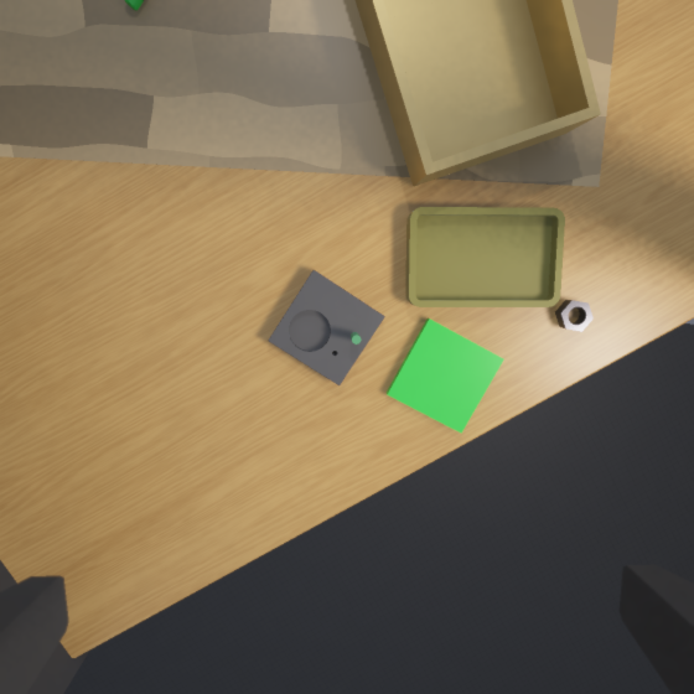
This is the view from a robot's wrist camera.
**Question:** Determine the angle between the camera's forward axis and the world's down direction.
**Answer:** 9 degrees

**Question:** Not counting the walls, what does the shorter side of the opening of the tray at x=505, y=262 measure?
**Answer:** 7 centimetres

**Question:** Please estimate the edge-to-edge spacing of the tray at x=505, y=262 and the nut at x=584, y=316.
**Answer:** 1 centimetre

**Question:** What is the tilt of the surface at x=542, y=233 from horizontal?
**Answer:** 0 degrees

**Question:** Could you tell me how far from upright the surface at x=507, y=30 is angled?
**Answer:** 90 degrees

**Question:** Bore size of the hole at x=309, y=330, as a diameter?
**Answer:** 4 centimetres

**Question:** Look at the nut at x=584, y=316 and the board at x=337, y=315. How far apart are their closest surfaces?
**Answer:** 16 centimetres

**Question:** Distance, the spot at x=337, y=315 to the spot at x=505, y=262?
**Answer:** 15 centimetres

